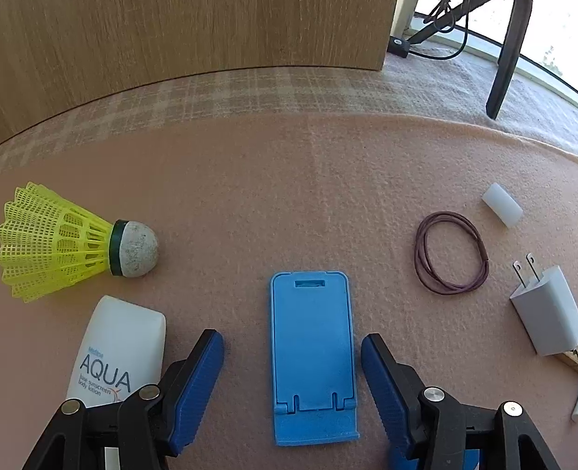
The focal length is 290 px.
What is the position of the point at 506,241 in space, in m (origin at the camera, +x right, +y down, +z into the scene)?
(0.145, 0.001, 0.152)

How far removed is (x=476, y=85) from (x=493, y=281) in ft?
0.80

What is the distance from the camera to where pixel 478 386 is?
0.367ft

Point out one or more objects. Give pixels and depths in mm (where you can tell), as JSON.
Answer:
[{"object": "flat blue phone stand", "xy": [312, 355], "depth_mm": 115}, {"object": "white sunscreen tube", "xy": [119, 353], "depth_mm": 95}, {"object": "yellow shuttlecock", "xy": [72, 244], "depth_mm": 102}, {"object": "brown hair tie", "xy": [452, 253]}]

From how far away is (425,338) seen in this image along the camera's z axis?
0.12 metres

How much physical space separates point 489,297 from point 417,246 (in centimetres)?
5.6

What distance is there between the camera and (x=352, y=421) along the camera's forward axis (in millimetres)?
103

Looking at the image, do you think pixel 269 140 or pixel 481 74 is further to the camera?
pixel 481 74

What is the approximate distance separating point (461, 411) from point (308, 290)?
0.08m

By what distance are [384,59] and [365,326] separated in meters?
0.25

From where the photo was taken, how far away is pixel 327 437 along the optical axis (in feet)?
0.33

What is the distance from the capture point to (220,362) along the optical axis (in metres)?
0.11

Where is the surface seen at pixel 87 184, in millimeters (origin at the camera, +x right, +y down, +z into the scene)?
(-135, -37, 157)

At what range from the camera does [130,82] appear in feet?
0.65

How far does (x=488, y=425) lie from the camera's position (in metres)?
0.05

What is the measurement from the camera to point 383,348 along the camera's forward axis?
0.10m

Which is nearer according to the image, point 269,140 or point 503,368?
point 503,368

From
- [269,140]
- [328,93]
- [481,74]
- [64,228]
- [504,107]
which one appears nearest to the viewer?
[64,228]
